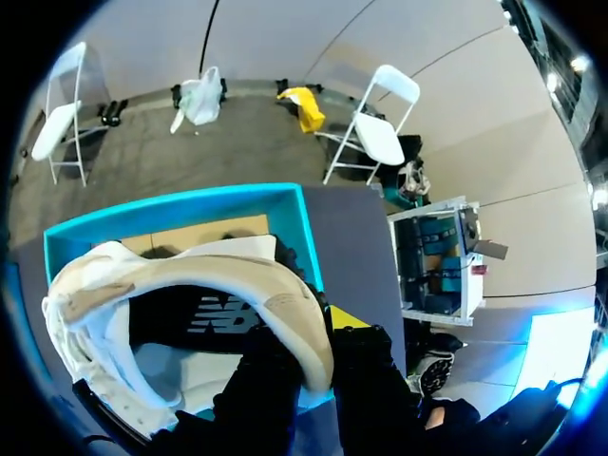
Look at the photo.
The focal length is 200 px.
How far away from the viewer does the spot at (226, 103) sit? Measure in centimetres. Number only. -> 109.6
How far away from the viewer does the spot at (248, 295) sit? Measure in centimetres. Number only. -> 7.3
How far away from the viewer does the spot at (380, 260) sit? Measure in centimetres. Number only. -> 48.5
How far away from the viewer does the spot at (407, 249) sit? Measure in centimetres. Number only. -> 137.7
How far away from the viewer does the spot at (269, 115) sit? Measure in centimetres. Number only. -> 125.0
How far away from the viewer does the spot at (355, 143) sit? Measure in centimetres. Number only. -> 148.3
